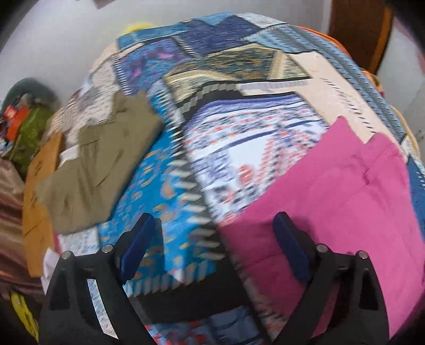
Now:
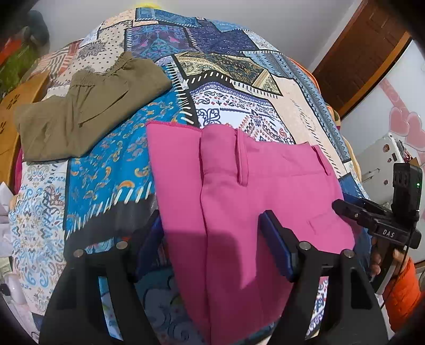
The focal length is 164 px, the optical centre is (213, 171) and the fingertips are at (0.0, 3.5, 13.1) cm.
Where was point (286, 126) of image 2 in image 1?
[329, 124]
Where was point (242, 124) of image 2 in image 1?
[264, 157]
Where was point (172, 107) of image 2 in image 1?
[168, 156]
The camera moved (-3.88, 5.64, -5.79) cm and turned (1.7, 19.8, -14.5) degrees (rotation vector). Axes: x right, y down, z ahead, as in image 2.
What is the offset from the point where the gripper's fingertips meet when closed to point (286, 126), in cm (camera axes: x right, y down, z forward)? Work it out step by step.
Match in image 1: (329, 124)
Lens distortion: too large to triangulate
Depth ≈ 25.8 cm
Right of the camera ≈ 12.8 cm
Down from the camera ≈ -7.8 cm
From the fingertips = (right, down, depth) - fingertips = (12.8, -7.8, 25.8) - (0.0, 3.5, 13.1) = (12.8, -11.3, 12.7) cm
Between the fingers? no
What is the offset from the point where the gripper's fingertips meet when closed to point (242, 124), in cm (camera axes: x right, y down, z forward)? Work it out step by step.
Match in image 1: (264, 157)
Lens distortion: small
Without the rotation = (264, 157) rotated by (-1.7, -19.8, 14.5) degrees = (207, 168)
Parallax in y = 168 - 124 = 44 px
Pixels from centre = 168 - 171 = -3 px
Depth = (focal length × move down - pixels from centre × move ahead) / parallax = (164 × 5.64 - (-3) × (-5.79)) / 44 = (924.96 - 17.37) / 44 = 907.59 / 44 = 20.6 cm
Right of the camera ≈ 3.8 cm
Down from the camera ≈ -6.1 cm
From the fingertips = (right, down, depth) - fingertips = (3.8, -6.1, 20.6) - (0.0, 3.5, 13.1) = (3.8, -9.6, 7.5) cm
Between the fingers? no
